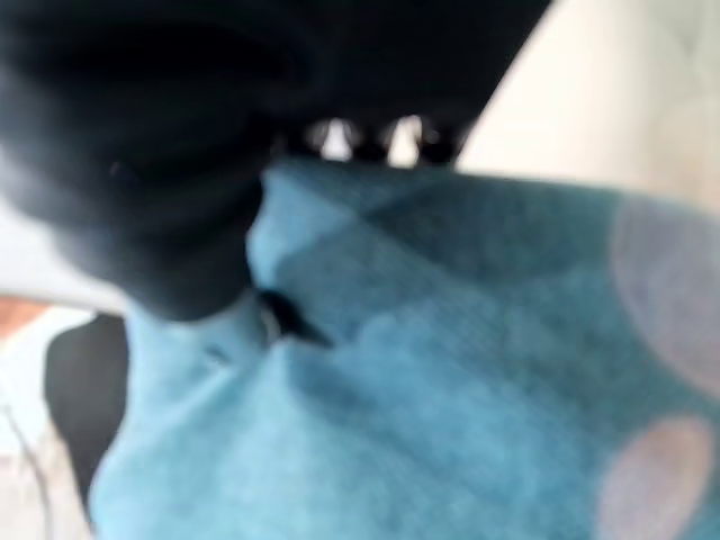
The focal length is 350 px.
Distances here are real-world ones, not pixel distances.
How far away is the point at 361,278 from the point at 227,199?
1.72 inches

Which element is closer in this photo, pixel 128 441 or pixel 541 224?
pixel 541 224

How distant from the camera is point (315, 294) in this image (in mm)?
97

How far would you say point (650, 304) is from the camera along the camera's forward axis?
8.6 cm

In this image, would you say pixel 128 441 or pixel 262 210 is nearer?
pixel 262 210

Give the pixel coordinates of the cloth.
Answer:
(451, 339)

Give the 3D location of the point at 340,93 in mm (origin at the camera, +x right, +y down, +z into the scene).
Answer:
(0, -34, 63)

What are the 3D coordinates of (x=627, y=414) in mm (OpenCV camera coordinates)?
(63, 28, 79)

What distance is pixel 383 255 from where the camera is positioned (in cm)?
9.1

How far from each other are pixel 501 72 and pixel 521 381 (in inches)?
2.55

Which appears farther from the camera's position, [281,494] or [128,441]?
[128,441]

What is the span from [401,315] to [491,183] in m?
0.040

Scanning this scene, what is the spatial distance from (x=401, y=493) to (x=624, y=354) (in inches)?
2.42

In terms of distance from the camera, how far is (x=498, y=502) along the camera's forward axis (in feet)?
0.265

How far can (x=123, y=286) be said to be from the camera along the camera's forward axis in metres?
0.064

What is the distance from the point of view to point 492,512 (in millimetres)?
80

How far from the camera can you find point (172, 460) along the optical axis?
107 mm

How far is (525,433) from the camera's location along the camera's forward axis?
80 millimetres
